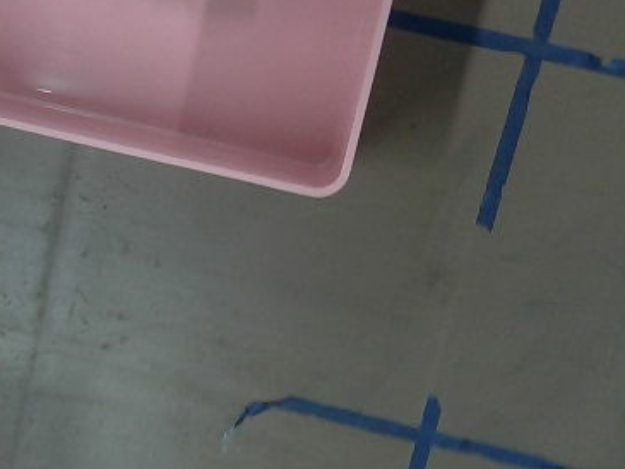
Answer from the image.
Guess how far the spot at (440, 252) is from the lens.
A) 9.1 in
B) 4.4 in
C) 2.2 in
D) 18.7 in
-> D
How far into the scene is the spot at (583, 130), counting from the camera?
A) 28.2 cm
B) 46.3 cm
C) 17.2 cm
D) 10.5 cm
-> B
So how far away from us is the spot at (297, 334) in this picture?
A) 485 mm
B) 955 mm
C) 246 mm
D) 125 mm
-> A
